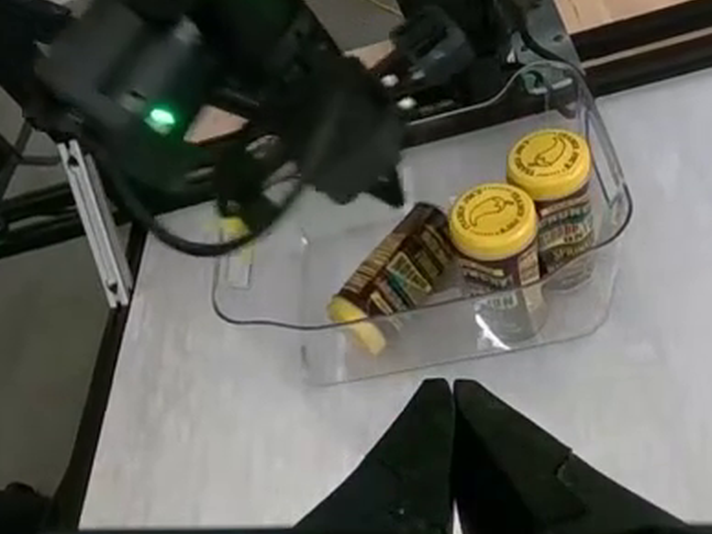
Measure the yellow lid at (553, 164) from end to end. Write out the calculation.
Physical size ≈ 4.8 cm
Endpoints: (509, 164), (589, 164)
Size in pixels = 589 - 509 = 80 px
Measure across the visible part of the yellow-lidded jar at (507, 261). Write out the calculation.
Physical size ≈ 4.5 cm
Endpoints: (461, 266), (537, 258)
Size in pixels = √((537 - 461)² + (266 - 258)²) = 76 px
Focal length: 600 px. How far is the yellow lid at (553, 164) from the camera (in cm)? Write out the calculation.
Depth = focal length × physical size / size in pixels = 600 × 4.8 / 80 = 36.0 cm
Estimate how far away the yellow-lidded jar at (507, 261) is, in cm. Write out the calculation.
Depth = focal length × physical size / size in pixels = 600 × 4.5 / 76 = 35.5 cm
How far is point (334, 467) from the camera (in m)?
0.400
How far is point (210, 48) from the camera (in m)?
0.274
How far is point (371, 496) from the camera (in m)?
0.064
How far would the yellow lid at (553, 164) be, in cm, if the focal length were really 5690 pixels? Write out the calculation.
Depth = focal length × physical size / size in pixels = 5690 × 4.8 / 80 = 341.4 cm
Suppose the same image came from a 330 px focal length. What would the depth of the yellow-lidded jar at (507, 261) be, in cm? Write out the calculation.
Depth = focal length × physical size / size in pixels = 330 × 4.5 / 76 = 19.5 cm
